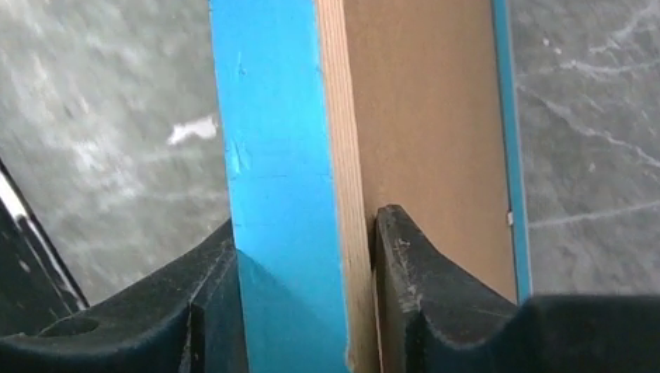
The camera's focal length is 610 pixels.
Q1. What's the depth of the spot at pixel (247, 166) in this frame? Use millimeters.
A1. It's about 107 mm away.

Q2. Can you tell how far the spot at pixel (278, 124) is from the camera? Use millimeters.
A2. It's roughly 105 mm from the lens.

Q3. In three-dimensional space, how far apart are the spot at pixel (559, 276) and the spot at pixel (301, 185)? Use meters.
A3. Roughly 0.369 m.

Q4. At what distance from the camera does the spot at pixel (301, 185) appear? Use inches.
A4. Roughly 4.2 in.

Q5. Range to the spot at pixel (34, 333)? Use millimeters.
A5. Roughly 424 mm.

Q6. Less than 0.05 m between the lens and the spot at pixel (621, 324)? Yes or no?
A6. Yes

